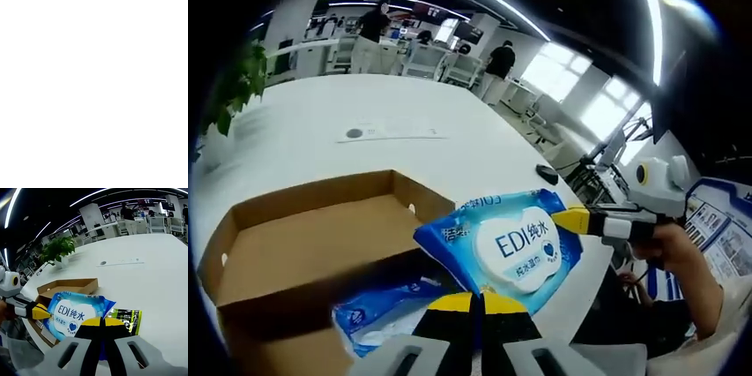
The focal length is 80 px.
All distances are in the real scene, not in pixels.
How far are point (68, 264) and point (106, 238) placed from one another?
2.731 metres

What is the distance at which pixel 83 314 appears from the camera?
0.465 ft

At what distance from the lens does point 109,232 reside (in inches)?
104.69

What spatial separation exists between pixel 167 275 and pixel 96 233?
481.6cm

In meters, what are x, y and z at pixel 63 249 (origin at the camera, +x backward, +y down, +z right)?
(-0.645, -0.280, -0.273)

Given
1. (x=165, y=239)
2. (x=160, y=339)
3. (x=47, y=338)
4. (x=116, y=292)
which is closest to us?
(x=160, y=339)

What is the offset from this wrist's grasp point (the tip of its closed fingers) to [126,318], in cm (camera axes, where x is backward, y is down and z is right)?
(-9.4, 6.0, 7.1)

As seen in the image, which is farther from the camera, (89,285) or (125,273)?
(125,273)

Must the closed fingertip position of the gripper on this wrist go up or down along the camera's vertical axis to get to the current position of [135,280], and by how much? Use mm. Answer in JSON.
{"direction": "up", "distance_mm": 57}

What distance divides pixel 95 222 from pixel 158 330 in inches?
235.76

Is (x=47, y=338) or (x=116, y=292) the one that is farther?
(x=116, y=292)

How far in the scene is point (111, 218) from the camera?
3.970 metres

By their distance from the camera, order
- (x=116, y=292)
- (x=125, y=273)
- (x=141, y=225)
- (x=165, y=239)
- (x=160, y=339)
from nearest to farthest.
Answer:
(x=160, y=339) → (x=116, y=292) → (x=125, y=273) → (x=165, y=239) → (x=141, y=225)

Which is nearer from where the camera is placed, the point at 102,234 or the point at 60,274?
the point at 60,274

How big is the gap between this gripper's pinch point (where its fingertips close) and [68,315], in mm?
83

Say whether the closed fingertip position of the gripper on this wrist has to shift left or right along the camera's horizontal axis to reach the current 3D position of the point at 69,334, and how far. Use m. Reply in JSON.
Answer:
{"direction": "left", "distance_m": 0.074}

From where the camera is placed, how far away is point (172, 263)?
0.271 meters

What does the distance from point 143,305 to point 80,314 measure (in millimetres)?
202

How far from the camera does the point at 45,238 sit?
492.3 centimetres

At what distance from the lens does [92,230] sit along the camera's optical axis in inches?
123.18

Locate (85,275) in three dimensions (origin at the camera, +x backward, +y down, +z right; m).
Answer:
(-0.492, -0.039, -0.051)

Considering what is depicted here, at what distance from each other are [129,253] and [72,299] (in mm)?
470

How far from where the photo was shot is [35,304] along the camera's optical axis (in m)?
0.178

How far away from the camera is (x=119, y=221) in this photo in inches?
86.63

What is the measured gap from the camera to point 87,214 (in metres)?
4.128

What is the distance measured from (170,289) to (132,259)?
0.922ft

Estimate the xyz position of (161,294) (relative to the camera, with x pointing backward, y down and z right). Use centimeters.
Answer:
(-21.3, 4.7, 23.4)
